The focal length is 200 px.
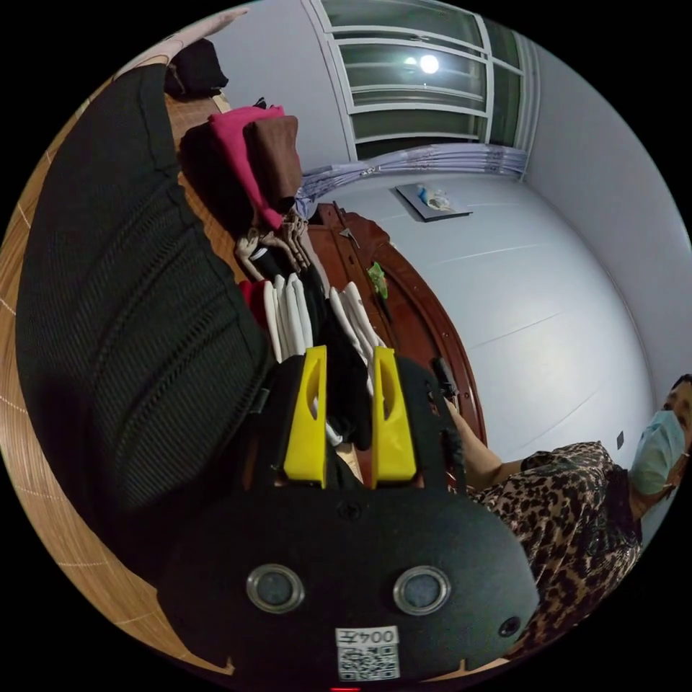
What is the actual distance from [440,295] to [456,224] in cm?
93.2

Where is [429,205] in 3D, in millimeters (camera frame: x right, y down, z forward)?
(811, -1502, 1681)

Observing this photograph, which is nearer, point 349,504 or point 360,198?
point 349,504

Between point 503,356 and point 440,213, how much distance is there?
148.5 cm

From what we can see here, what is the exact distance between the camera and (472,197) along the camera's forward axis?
1.702 metres

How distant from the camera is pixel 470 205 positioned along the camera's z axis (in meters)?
1.648

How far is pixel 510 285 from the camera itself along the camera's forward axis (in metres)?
1.281

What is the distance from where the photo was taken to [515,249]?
1.391 meters

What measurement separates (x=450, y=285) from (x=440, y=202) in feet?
3.877

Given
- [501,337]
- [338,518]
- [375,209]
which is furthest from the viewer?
[375,209]

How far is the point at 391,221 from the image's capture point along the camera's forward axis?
65.05 inches

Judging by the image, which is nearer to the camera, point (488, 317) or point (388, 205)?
point (488, 317)

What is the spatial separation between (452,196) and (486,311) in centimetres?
155.2

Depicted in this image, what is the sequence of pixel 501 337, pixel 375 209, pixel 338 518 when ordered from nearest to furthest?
pixel 338 518, pixel 501 337, pixel 375 209

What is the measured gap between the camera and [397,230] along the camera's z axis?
5.266 feet

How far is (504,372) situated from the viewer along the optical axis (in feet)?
3.653

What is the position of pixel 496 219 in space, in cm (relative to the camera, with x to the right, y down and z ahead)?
(155.2, -140.9, 154.8)

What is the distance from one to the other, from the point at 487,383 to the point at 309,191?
84.74 inches

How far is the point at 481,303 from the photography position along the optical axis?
127.3cm

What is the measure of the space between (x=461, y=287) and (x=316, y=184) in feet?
5.324

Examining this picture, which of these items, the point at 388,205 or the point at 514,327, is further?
the point at 388,205

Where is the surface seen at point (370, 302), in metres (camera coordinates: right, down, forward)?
(0.116, -0.282, 1.131)

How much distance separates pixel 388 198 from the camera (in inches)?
70.77
